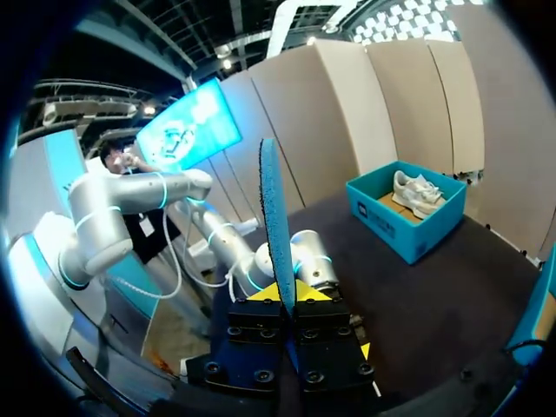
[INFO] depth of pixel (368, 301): 40 centimetres.
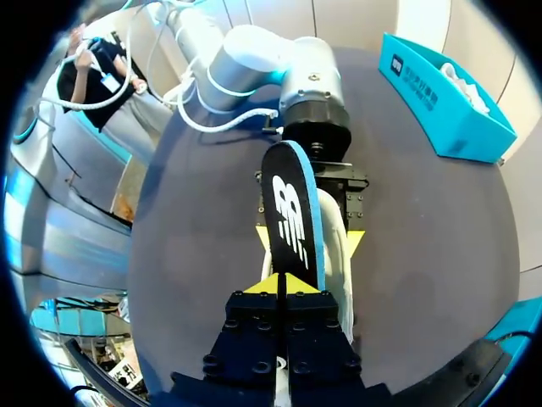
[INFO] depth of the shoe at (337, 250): 13 centimetres.
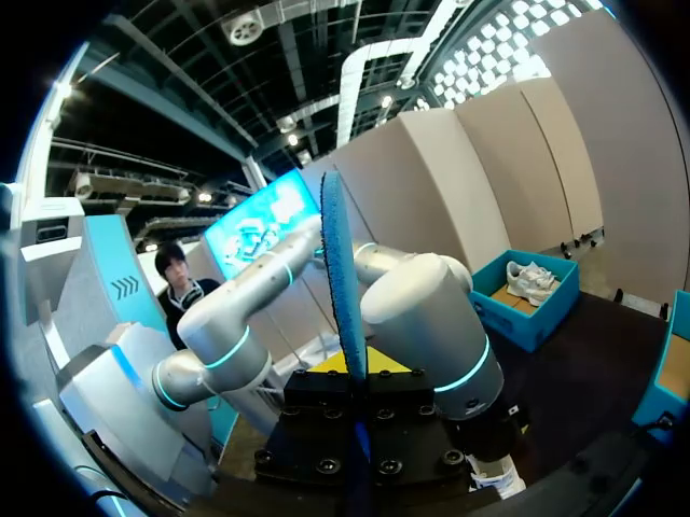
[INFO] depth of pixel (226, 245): 170 centimetres.
